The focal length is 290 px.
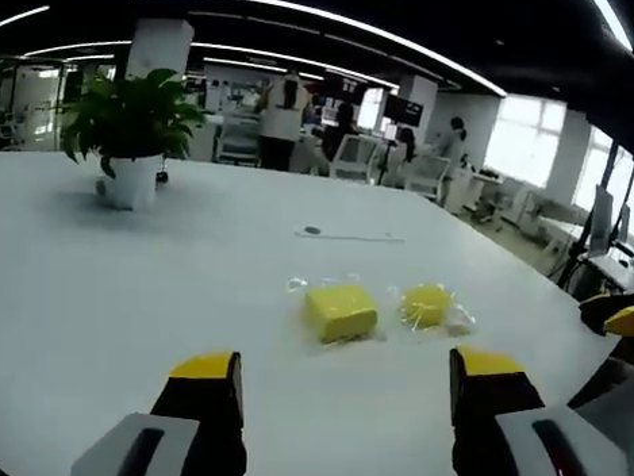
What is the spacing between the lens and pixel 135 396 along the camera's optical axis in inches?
8.68

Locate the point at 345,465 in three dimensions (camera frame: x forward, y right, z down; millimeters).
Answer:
(209, 20, 218)

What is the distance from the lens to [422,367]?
34.6 centimetres

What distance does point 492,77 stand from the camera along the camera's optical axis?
163.03 inches

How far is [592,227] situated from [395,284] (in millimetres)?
772

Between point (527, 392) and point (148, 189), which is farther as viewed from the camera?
point (148, 189)

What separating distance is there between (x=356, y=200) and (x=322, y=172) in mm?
2141

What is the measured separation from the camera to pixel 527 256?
3.156 meters

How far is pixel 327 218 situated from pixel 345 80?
318.4 centimetres

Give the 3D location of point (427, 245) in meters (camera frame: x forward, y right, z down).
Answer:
(0.765, 0.311, 0.023)

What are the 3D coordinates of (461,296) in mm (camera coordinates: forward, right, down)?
(535, 298, 127)

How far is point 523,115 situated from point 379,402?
613.4cm

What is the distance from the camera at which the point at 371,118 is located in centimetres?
645.2

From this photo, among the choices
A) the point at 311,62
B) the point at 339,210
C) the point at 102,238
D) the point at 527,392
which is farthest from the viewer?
the point at 311,62

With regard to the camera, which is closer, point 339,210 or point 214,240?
point 214,240

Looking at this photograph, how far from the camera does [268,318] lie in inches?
15.46

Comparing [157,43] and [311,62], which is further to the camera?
[311,62]

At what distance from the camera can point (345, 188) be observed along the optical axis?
1.160 metres

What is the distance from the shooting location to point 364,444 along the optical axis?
0.234m

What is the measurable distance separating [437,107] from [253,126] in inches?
216.71

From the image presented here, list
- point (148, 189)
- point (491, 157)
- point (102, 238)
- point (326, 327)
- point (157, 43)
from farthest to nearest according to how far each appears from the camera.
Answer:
point (491, 157) > point (157, 43) > point (148, 189) > point (102, 238) > point (326, 327)

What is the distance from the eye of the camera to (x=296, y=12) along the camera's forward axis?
153.37 inches

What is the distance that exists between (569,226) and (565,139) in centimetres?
295.6
